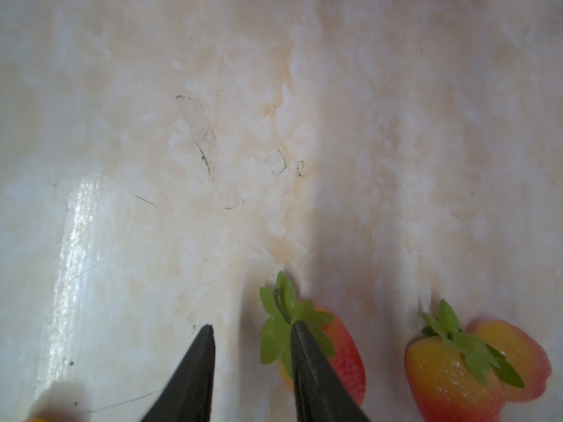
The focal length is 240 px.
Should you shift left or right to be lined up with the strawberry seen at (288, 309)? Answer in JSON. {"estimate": "right"}
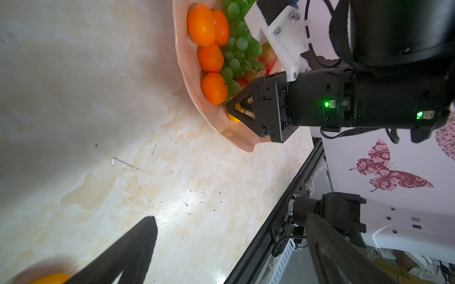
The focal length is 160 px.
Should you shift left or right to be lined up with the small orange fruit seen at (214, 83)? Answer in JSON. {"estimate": "left"}
